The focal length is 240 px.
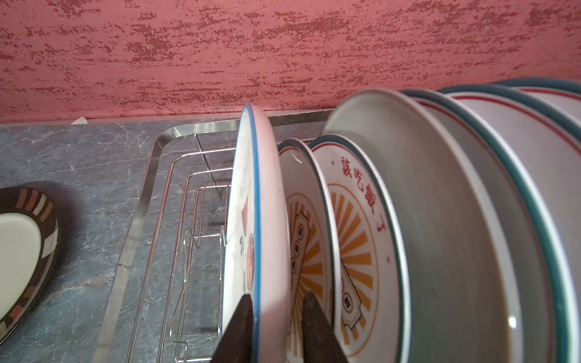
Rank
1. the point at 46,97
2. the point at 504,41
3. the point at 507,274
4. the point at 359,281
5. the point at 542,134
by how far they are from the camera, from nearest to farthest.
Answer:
1. the point at 507,274
2. the point at 542,134
3. the point at 359,281
4. the point at 504,41
5. the point at 46,97

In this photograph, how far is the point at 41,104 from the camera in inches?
16.11

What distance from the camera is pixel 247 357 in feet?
0.24

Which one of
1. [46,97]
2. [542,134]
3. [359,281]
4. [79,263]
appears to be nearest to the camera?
[542,134]

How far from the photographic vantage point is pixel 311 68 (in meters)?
0.36

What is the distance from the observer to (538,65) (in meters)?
0.38

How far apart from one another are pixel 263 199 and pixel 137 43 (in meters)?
0.37

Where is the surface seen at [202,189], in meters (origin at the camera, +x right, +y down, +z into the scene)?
(-0.127, 0.011, 0.333)

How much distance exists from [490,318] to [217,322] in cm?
24.1

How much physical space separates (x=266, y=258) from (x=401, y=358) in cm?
7.5

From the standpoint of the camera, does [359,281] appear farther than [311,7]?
No

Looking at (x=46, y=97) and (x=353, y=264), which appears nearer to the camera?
(x=353, y=264)

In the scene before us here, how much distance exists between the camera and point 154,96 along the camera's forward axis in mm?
402

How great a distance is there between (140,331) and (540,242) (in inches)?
12.58

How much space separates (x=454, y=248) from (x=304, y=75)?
33.8 cm

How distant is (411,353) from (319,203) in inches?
2.75

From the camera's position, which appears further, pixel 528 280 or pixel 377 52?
pixel 377 52

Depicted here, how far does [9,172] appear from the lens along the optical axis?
1.163 ft

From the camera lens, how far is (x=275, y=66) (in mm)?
360

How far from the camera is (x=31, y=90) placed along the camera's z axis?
382 millimetres

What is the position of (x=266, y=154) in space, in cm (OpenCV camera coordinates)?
(-1.0, -1.0, 9.5)

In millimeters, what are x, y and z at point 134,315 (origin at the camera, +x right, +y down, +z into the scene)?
(-173, 139, 254)

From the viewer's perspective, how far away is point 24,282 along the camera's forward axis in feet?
0.85
